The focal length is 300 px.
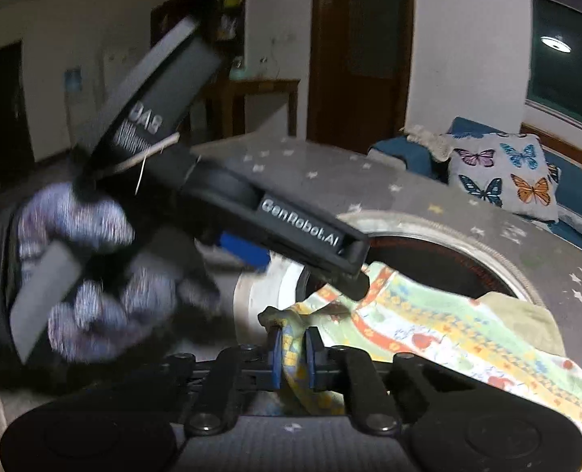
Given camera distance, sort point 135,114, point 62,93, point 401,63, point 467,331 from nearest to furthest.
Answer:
1. point 135,114
2. point 467,331
3. point 401,63
4. point 62,93

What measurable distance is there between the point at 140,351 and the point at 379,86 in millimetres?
2351

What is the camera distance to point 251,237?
128 mm

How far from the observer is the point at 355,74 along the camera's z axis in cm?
216.0

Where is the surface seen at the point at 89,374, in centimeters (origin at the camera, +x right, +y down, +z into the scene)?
(-15.1, 9.9, 16.9)

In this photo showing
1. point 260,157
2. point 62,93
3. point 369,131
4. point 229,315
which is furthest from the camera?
point 62,93

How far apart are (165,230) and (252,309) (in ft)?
0.41

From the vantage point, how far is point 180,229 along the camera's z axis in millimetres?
140

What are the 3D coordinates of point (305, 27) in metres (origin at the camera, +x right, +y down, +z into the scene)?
(0.115, -1.747, 2.061)

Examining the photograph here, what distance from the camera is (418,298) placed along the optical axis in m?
0.23

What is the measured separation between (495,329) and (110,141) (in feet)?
0.91

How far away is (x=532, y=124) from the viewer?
1.52 meters

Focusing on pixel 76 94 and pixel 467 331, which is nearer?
pixel 467 331

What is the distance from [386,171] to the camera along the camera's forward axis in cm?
55.2

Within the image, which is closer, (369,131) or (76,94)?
(369,131)

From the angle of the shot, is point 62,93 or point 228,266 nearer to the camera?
point 228,266

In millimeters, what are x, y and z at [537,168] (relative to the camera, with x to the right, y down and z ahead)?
(1229, -372, 1104)

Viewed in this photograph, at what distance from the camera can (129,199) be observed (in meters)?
0.12

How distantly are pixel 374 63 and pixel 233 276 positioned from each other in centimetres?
234.3

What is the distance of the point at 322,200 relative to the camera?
42.1 cm

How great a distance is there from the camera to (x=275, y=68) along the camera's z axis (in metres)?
2.42

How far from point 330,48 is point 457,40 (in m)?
1.06

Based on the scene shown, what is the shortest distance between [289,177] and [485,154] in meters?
1.26
